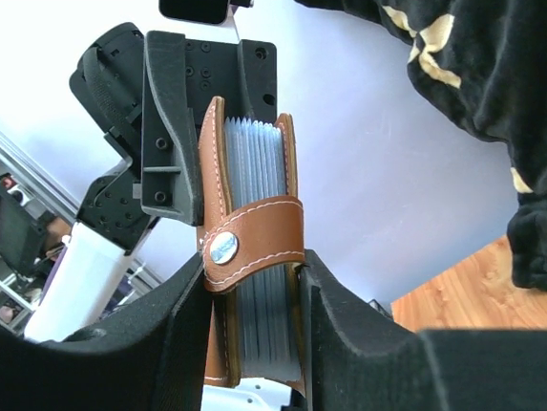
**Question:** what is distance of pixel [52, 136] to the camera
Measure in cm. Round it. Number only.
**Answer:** 71

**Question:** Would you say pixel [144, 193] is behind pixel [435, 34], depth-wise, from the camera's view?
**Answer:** no

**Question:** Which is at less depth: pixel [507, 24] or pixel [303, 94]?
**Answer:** pixel [507, 24]

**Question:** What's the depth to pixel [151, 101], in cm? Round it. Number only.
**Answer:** 23

